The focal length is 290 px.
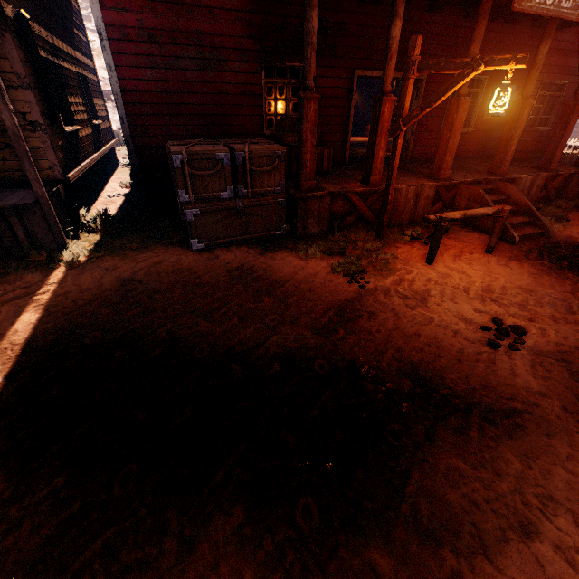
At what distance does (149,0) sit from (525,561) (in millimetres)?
9410

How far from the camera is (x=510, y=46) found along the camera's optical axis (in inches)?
352

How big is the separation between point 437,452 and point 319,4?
29.8 feet

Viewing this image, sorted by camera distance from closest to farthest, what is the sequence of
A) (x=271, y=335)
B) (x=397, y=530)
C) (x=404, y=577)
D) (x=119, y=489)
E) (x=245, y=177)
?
(x=404, y=577), (x=397, y=530), (x=119, y=489), (x=271, y=335), (x=245, y=177)

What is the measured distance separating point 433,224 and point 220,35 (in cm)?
616

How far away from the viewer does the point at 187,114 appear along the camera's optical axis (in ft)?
22.5

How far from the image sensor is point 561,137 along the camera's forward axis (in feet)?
25.7

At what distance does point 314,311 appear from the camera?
4078 mm

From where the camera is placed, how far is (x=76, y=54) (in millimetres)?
9844

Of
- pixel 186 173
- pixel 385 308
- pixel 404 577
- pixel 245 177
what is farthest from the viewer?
pixel 245 177

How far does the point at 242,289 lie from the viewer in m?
4.57

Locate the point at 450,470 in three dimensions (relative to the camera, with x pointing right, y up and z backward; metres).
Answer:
(1.28, -1.44, -2.30)

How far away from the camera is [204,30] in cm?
621

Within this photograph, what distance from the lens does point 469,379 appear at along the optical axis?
308 cm

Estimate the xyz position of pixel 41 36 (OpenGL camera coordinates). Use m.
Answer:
(-5.85, 5.96, -6.82)

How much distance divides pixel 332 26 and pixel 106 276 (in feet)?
25.3

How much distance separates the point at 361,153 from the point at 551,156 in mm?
5657

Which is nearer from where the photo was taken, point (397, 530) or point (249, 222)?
point (397, 530)

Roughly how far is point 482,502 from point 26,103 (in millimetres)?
9184

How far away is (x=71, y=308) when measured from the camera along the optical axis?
406 centimetres

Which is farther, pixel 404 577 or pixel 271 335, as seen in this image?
pixel 271 335

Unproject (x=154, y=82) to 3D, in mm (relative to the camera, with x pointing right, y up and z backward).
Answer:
(-2973, 4544, -6363)

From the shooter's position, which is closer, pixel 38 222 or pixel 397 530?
pixel 397 530
